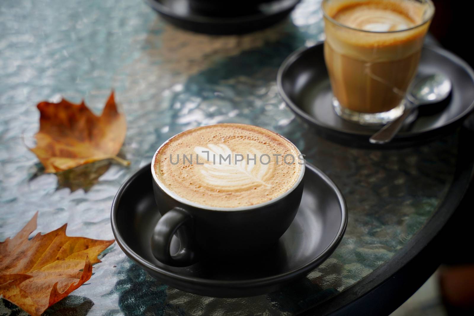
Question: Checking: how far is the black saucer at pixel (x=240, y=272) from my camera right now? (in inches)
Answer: About 17.4 in.

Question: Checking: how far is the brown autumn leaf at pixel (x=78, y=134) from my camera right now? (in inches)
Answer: About 22.8 in.

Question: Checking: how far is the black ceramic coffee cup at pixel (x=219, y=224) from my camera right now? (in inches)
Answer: About 16.5 in.

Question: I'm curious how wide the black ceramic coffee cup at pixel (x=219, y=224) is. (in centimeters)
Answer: About 8.5 cm.

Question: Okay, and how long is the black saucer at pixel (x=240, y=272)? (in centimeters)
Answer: About 14.5 cm.

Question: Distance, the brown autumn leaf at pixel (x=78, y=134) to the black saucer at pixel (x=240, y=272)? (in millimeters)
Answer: About 212 mm.

